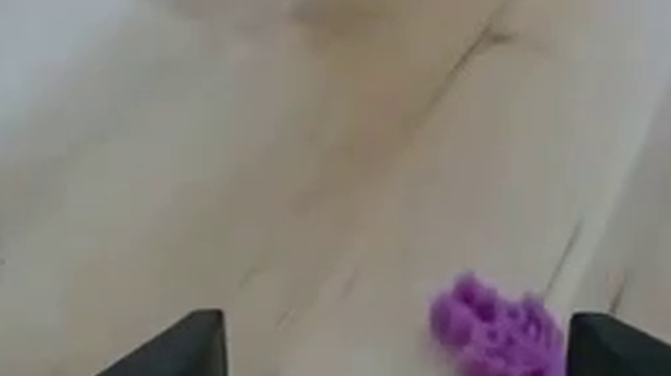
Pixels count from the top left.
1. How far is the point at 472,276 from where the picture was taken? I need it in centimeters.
15.4 cm
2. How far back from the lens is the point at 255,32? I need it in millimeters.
207 mm
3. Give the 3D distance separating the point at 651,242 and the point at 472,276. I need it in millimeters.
43 mm
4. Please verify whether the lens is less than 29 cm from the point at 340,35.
yes
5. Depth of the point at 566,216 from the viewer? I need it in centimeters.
17.5 cm
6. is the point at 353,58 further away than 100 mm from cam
yes
